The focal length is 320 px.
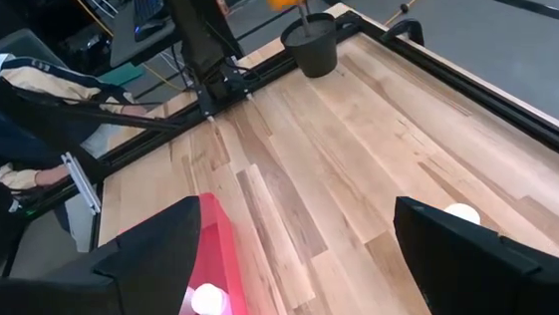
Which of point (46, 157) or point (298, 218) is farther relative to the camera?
point (46, 157)

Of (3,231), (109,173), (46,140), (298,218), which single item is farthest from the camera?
(3,231)

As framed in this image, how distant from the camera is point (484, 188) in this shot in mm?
428

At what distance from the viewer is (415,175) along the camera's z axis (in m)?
0.478

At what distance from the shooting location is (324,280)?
43.0 cm

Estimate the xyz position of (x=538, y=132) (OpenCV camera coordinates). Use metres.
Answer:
(0.347, -0.034, 0.437)

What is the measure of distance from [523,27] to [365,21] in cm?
155.7

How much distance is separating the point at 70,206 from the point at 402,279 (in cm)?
129.6

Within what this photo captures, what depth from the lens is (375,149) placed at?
538mm

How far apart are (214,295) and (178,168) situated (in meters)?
0.368

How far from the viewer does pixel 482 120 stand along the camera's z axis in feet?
1.620

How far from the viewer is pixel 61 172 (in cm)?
134.9

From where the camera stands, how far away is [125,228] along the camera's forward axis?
64.3 cm

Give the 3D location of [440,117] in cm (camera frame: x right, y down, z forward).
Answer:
(26.2, -6.6, 52.9)

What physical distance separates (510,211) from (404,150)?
0.538ft

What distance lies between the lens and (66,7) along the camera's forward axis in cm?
309.5

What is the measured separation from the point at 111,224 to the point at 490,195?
26.79 inches

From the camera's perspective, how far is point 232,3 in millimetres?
3457

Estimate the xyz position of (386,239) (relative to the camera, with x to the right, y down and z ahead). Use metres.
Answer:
(0.142, 0.109, 0.435)

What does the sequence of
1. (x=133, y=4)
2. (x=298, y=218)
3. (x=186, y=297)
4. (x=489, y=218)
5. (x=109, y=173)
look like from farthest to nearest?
1. (x=133, y=4)
2. (x=109, y=173)
3. (x=298, y=218)
4. (x=186, y=297)
5. (x=489, y=218)

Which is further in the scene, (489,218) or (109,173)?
(109,173)

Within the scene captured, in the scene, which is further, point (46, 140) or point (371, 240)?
point (46, 140)

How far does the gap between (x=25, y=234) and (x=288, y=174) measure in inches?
106.08
